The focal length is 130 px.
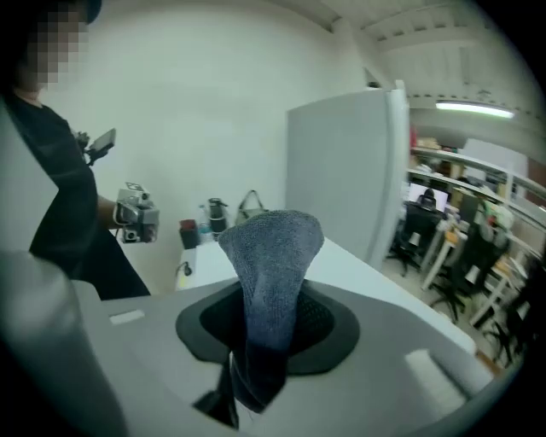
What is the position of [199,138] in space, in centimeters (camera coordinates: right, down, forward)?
(-37.9, -40.7, 56.1)

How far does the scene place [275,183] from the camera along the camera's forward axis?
81.3 centimetres

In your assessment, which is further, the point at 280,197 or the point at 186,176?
the point at 280,197

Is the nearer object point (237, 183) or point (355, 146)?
point (355, 146)

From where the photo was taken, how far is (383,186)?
342mm

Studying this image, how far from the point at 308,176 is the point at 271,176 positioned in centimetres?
27.1

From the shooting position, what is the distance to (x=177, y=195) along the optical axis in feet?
2.017

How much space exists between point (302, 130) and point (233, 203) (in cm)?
55.0

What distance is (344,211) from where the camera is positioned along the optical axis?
0.478 m

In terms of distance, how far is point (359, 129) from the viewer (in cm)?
35.6

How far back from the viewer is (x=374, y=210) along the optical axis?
382mm

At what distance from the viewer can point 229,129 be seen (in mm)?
603

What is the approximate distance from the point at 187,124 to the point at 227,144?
24.2cm

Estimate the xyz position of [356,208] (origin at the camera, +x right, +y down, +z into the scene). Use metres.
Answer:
(0.317, -0.030, 0.436)

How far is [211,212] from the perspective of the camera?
65.8cm

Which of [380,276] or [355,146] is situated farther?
[355,146]

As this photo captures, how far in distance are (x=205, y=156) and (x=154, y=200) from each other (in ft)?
1.220

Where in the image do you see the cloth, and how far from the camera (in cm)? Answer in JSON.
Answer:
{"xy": [270, 248], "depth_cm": 7.1}
